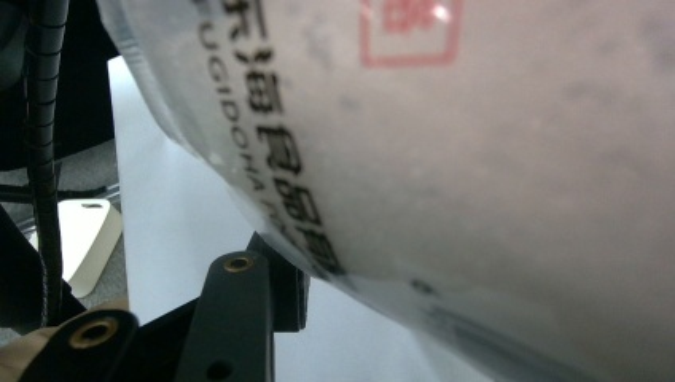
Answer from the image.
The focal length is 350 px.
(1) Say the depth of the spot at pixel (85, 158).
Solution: 124.0 cm
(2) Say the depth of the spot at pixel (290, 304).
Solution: 8.9 cm
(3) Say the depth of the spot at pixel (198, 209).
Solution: 19.5 cm
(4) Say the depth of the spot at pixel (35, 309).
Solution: 28.8 cm
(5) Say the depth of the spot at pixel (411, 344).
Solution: 13.7 cm
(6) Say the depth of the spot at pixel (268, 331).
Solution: 6.3 cm
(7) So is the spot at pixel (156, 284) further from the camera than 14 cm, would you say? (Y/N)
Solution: Y
